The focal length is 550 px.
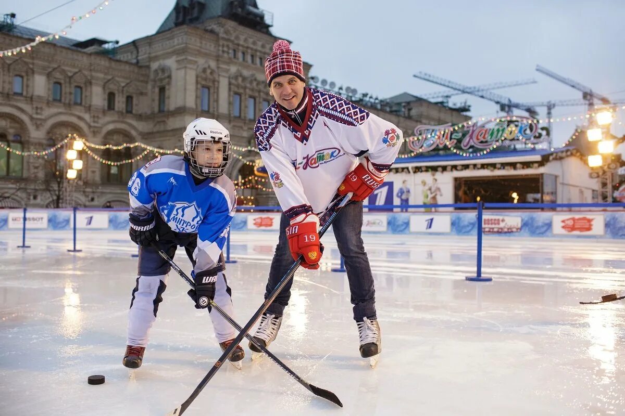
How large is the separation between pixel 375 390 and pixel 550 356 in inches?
45.1

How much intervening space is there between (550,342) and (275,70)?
2.25 meters

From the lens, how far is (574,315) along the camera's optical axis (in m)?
4.12

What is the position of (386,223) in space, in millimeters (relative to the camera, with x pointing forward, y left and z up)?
(17719, -2392, -499)

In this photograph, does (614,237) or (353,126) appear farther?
(614,237)

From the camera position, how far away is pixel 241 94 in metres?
36.5

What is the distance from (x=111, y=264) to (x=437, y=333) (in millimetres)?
5796

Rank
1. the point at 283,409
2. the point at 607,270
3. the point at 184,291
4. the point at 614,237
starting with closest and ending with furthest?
the point at 283,409 < the point at 184,291 < the point at 607,270 < the point at 614,237

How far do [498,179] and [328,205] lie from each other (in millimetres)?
21926

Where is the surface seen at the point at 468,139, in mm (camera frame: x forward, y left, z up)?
(23578, -6736, 2980)

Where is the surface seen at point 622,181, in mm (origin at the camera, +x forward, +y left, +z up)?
(44438, -25243, 2141)

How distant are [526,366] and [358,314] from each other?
890 millimetres

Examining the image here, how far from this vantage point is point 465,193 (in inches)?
973

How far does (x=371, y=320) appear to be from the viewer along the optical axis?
295 centimetres

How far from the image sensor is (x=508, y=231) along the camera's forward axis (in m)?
16.0

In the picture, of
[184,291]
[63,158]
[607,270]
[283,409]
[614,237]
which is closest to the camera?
[283,409]

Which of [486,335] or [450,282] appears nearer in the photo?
[486,335]

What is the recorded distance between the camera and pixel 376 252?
35.0 feet

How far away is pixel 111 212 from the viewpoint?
19.8 meters

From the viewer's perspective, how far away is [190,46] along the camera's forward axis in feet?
108

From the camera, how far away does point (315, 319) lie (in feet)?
13.1

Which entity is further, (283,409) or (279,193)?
(279,193)

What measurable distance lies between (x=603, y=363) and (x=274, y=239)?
488 inches
